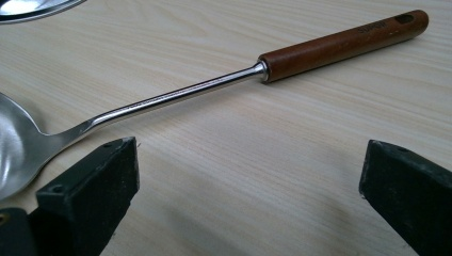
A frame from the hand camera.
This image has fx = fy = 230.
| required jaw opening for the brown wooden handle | 16 millimeters |
